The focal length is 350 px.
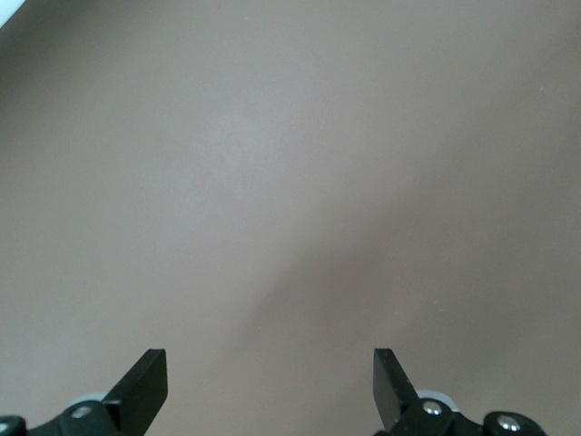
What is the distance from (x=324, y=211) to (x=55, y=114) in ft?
1.260

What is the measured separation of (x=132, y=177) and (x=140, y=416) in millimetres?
409

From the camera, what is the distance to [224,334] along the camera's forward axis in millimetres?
502

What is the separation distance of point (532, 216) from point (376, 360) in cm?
48.3

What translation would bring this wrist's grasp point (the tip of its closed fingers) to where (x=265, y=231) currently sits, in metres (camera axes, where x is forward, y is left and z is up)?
(0.328, 0.028, 0.049)

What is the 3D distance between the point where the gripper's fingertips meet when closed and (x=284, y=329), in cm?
35.3

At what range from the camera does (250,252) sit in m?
0.494

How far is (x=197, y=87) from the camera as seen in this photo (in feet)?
1.546

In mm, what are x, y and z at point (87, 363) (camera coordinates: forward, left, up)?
(496, 293, -202)

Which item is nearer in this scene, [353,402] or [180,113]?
[180,113]

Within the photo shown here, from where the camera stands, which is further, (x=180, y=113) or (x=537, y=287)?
(x=537, y=287)

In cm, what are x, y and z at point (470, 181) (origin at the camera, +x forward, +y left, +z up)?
(50.0, -25.3, 5.8)

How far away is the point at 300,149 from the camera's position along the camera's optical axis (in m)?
0.485

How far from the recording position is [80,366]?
49.6cm

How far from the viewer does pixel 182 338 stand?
0.499m

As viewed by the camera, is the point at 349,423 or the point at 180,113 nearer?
the point at 180,113

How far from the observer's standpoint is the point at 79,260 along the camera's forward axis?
1.585 feet

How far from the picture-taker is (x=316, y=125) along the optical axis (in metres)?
0.483

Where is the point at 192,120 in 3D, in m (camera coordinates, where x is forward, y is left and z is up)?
(0.474, 0.137, 0.137)

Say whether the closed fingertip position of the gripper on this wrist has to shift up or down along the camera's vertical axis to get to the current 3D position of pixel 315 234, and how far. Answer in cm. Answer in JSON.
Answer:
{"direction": "up", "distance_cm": 4.4}

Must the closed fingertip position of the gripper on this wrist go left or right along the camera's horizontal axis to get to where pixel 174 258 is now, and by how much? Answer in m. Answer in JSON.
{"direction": "left", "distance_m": 0.155}

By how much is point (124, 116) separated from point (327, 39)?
0.292 m

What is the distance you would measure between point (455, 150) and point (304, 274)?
10.88 inches

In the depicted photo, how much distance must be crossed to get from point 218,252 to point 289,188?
133 millimetres

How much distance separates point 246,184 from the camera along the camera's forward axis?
0.485 meters
